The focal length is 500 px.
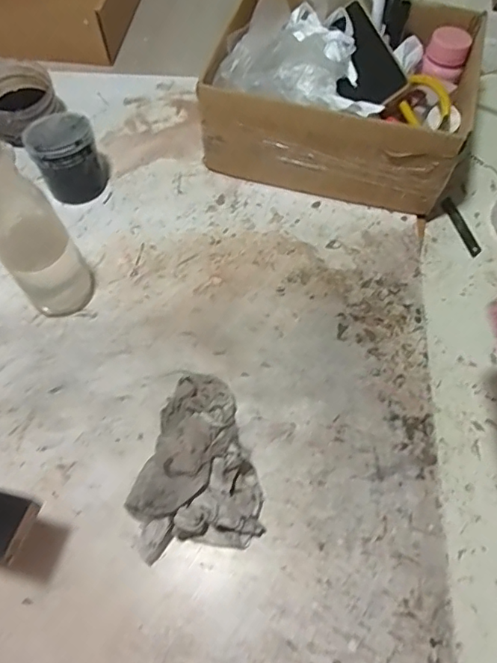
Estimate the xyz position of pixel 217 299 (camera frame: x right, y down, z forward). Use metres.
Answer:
(-0.037, -0.038, 0.597)

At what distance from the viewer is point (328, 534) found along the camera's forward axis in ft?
1.502

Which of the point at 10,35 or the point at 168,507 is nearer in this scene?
the point at 168,507

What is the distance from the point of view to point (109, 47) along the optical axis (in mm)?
838

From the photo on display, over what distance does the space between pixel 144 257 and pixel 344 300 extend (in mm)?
255

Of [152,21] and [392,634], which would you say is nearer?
[392,634]

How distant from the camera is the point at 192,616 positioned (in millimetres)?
427

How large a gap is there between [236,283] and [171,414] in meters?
0.204

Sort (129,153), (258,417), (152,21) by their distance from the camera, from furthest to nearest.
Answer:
(152,21) > (129,153) > (258,417)

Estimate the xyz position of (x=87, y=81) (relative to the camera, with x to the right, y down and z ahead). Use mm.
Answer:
(-255, -395, 801)

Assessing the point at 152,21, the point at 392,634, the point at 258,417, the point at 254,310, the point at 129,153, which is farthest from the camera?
the point at 152,21

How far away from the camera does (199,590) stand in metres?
0.437

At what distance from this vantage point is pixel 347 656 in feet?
1.343

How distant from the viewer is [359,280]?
1.984ft

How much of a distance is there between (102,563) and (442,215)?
0.592m

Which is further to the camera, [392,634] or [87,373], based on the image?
[87,373]

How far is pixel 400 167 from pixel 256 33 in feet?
0.773

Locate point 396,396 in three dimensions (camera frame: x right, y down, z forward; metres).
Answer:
(0.158, 0.069, 0.527)

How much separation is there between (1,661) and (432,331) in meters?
0.545

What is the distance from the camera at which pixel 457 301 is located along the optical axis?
609mm

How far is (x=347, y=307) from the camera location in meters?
0.585

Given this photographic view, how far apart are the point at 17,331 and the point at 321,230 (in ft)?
1.290

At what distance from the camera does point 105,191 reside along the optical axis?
0.690 metres
